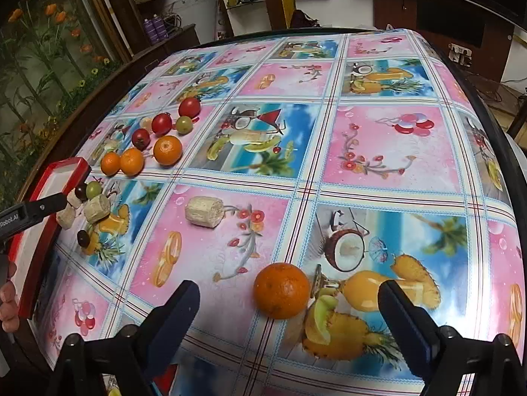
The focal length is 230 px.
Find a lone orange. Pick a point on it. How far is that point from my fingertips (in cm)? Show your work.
Where the fingertips would meet: at (289, 283), depth ≈ 12.9 cm
Lone orange: at (282, 290), depth ≈ 12.5 cm
Ahead = object depth - fingertip depth = 12.5 - 12.9 = -0.4 cm
Right of the fingertips ≈ -0.4 cm
Down from the fingertips ≈ 0.3 cm
Straight-line distance = √(ahead² + right² + down²) = √((-0.4)² + (-0.4)² + 0.3²) = 0.6 cm
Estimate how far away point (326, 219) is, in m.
0.17
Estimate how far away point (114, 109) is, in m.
0.38
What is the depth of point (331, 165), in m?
0.20
